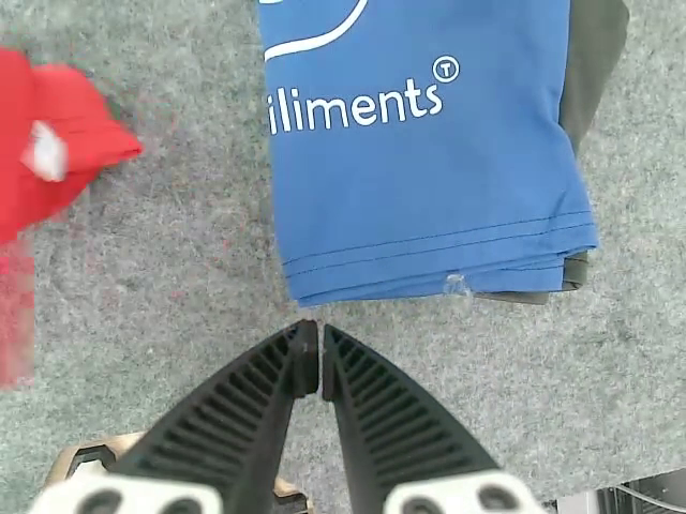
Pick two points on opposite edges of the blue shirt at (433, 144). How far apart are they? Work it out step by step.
Real size ≈ 14.0 cm
Opposite edges: (272, 154), (566, 136)
Size in the image = √((566 - 272)² + (154 - 136)²) = 295 px
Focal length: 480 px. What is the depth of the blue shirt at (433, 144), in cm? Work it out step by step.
Depth = focal length × real size / size in the image = 480 × 14.0 / 295 = 22.8 cm
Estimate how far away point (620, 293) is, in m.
0.303
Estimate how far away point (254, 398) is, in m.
0.104
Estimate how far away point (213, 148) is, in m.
0.246
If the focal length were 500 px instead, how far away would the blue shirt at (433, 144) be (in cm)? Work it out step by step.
Depth = focal length × real size / size in the image = 500 × 14.0 / 295 = 23.7 cm
